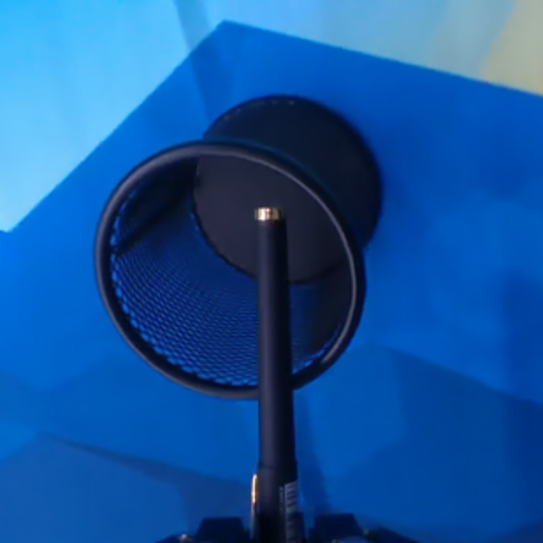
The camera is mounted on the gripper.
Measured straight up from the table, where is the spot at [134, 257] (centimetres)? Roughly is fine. 7
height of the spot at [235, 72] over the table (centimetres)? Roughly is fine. 0
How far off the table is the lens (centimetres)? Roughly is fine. 32
